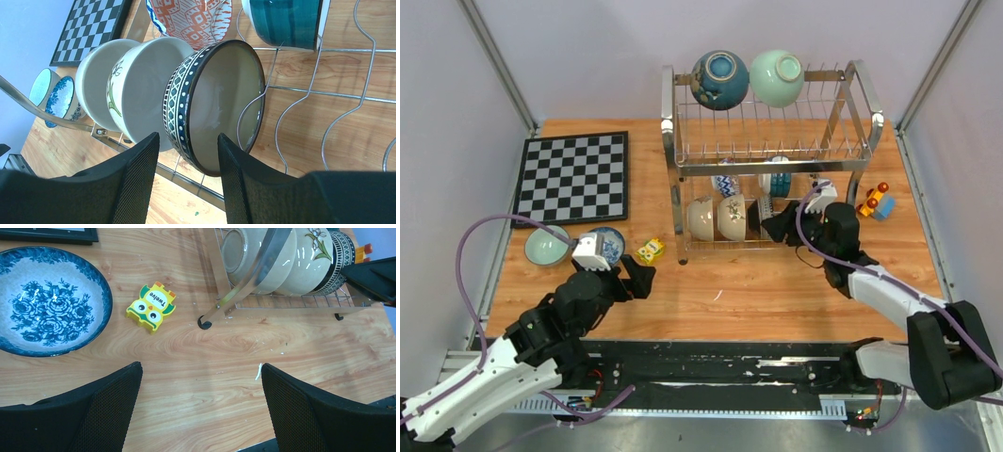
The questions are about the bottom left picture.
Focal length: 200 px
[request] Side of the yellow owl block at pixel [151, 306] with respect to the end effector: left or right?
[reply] Left
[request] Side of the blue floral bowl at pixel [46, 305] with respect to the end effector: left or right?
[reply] Left
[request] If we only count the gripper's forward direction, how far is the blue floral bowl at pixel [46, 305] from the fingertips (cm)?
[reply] 9.9 cm
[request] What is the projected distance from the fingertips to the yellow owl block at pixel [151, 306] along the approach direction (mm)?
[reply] 137 mm
